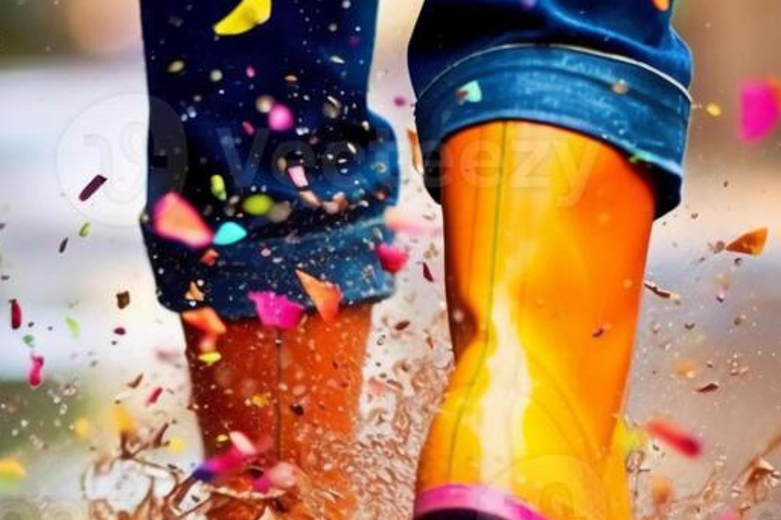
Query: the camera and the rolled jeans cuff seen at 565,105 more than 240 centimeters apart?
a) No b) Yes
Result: a) No
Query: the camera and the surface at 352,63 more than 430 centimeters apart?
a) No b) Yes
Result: a) No
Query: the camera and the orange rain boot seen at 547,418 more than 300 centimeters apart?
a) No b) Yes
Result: a) No
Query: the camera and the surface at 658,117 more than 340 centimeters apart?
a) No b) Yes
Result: a) No
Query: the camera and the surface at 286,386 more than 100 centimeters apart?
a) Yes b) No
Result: a) Yes
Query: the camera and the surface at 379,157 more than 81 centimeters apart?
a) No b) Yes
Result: b) Yes
